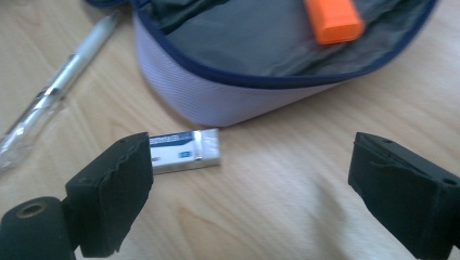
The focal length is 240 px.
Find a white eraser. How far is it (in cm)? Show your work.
Position in the image: (184, 151)
Endpoints: (182, 132), (188, 169)
Size in the image = sqrt((188 - 182)**2 + (169 - 132)**2) = 37 px
Actual size ~ 2.0 cm
Depth = focal length * actual size / size in the image = 240 * 2.0 / 37 = 13.0 cm
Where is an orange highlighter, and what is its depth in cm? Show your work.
Position in the image: (337, 24)
Endpoints: (311, 22), (362, 22)
Size in the image = 362 - 311 = 51 px
Actual size ~ 2.9 cm
Depth = focal length * actual size / size in the image = 240 * 2.9 / 51 = 13.6 cm
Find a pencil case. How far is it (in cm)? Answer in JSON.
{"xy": [233, 60], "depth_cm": 15.1}
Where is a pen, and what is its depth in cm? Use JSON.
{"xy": [16, 142], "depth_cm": 13.8}
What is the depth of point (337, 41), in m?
0.140
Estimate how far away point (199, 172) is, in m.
0.125
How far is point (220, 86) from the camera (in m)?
0.108
